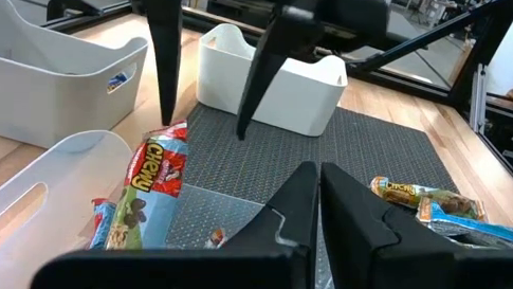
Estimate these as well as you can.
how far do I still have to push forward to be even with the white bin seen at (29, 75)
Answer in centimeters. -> That'd be 17.9 cm.
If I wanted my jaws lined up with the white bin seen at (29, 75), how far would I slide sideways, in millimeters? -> That's 225 mm left.
